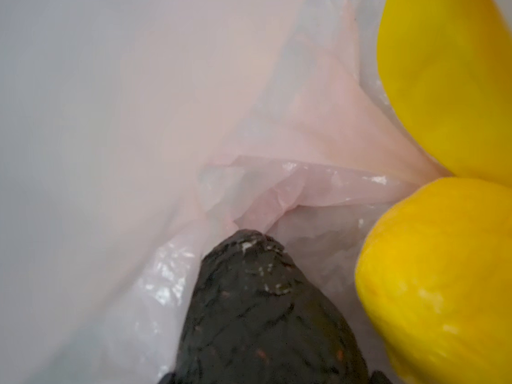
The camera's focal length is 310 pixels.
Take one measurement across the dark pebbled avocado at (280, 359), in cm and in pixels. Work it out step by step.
Real span ≈ 4.9 cm
Opposite edges: (177, 359), (363, 359)
Span in pixels = 363 - 177 = 186 px
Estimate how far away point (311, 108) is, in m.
0.13
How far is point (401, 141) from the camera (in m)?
0.12
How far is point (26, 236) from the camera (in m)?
0.19
